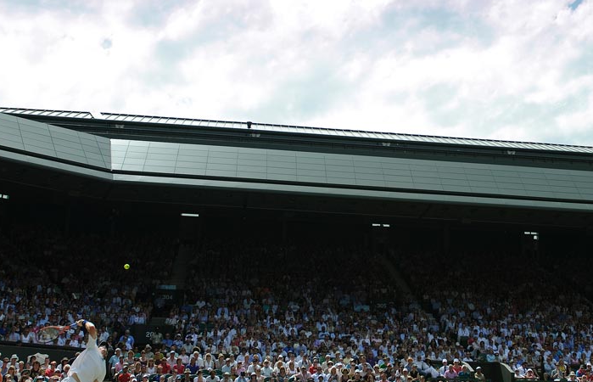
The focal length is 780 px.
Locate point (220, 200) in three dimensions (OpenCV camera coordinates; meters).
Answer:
(-3.36, 0.44, 36.10)

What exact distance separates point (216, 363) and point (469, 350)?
34.2 ft

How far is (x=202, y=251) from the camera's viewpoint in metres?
37.2

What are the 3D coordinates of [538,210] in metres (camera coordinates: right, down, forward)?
(11.08, 0.92, 35.07)

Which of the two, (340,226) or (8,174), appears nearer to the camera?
(8,174)

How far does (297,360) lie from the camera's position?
2731cm

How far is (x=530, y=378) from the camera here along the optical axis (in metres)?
28.2

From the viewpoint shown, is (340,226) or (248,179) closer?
(248,179)

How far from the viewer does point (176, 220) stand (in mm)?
38788

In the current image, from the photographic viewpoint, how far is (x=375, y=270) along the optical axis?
3713 cm

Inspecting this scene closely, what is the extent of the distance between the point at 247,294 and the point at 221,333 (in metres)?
4.01

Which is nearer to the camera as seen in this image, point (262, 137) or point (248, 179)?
point (248, 179)

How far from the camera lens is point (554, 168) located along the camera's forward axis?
3630 cm

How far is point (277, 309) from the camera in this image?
32.5 m

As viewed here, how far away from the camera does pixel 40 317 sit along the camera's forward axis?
2912 cm

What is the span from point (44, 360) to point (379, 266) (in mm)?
17832

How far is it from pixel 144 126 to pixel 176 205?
4.74 meters

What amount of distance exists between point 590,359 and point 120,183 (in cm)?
2027

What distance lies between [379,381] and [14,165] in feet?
53.3

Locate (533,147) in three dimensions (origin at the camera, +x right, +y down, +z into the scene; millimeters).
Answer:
(13179, -2430, 42591)

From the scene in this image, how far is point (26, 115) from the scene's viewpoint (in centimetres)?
4032
